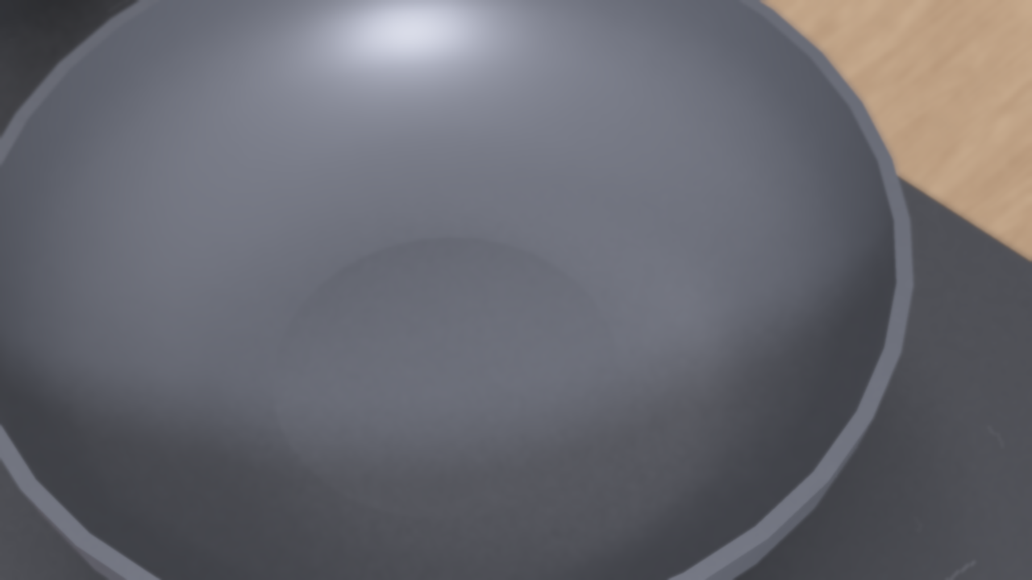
Between the bowl near (443, 288) and the spot at pixel (65, 483), what's closest to the camera? -> The spot at pixel (65, 483).
How far off is the spot at pixel (867, 142) from whoever took this picture, in cm? Round it. -> 36 cm.
Please report the distance between the lens and the spot at pixel (310, 232). [cm] Round it. -> 41 cm.
Could you figure out which of the spot at pixel (904, 29) and the spot at pixel (488, 418) is farther away? -> The spot at pixel (904, 29).
